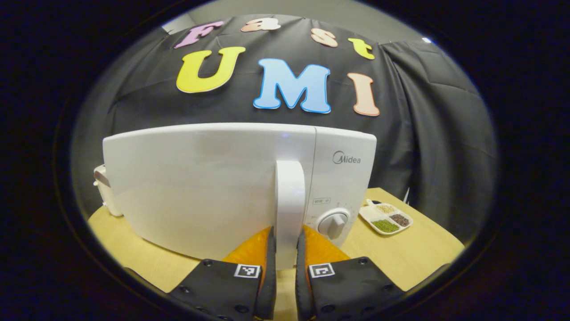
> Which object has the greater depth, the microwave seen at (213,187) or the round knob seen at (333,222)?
The round knob
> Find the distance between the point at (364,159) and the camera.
Around 13.7 centimetres
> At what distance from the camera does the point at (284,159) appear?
Around 12.5 centimetres
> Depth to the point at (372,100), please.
Around 61.9 centimetres
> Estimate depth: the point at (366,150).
Around 13.4 centimetres
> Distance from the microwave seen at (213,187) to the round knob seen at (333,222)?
Around 13.7 centimetres
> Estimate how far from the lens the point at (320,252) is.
Around 8.5 centimetres
